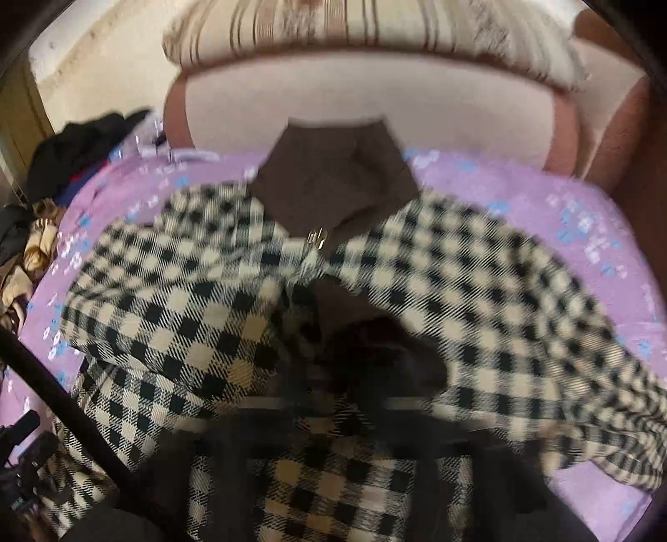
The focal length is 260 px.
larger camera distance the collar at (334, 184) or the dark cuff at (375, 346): the collar
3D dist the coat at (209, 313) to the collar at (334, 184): 16 centimetres
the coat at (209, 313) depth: 14 centimetres
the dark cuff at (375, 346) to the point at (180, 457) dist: 9 centimetres
